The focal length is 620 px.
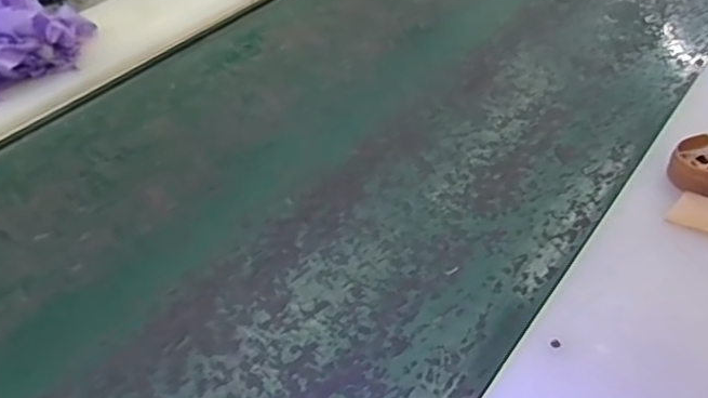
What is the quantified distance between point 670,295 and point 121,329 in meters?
0.573

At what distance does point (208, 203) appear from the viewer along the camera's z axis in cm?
83.9

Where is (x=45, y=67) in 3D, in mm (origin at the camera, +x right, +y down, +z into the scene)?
(-508, -217, 1097)

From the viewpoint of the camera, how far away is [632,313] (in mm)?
558

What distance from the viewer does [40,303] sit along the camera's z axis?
2.476ft

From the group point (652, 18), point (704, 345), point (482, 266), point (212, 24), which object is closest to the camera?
point (704, 345)

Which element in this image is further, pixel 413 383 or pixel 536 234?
pixel 536 234

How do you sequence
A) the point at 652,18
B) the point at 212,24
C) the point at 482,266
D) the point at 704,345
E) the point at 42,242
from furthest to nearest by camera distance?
the point at 212,24, the point at 652,18, the point at 42,242, the point at 482,266, the point at 704,345

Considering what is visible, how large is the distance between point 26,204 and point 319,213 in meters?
0.419

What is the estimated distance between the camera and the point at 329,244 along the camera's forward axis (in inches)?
30.45

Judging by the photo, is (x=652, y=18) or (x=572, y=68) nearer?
(x=572, y=68)

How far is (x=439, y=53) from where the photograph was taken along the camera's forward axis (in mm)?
1106

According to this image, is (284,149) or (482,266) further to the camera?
(284,149)

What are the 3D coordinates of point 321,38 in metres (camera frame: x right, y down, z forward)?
(-0.058, -0.300, 1.187)

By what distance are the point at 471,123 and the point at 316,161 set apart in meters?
0.247

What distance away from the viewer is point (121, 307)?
723 millimetres

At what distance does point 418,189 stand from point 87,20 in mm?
755

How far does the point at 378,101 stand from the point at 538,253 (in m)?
0.395

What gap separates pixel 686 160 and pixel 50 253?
2.584 ft

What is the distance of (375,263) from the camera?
28.91 inches

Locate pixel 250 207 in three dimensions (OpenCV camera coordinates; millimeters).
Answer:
(-134, 11, 833)

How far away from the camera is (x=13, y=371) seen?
2.221 feet

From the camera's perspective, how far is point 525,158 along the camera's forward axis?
0.844 meters
